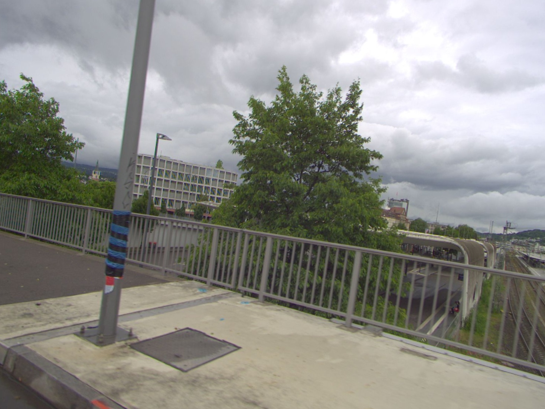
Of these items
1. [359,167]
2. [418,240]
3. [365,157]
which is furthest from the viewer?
[418,240]

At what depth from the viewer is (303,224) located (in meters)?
12.2

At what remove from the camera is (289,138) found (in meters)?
10.7

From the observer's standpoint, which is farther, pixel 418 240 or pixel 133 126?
pixel 418 240

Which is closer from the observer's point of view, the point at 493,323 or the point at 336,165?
the point at 336,165

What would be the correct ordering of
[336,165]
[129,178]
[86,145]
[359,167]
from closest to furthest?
[129,178], [359,167], [336,165], [86,145]

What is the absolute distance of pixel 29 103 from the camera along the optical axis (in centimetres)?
1324

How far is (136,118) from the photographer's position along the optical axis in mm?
3357

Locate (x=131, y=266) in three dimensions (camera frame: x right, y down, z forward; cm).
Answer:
(-275, 117, 723)

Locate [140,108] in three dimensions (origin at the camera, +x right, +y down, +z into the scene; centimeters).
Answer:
(-120, -84, 340)

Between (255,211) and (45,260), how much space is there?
5192 millimetres

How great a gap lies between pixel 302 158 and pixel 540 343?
35.3 metres

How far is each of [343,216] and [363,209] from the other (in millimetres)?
503

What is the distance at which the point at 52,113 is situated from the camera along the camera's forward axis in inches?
561

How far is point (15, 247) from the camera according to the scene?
793 cm

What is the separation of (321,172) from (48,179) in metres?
9.58

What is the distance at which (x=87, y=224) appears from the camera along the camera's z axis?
7.80m

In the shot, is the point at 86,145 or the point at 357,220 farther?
the point at 86,145

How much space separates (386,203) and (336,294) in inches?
121

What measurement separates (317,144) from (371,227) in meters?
3.05

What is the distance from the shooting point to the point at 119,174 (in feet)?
11.0

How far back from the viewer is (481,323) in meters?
36.1

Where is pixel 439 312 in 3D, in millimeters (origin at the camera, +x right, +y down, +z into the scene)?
(16920, 10526, 36225)
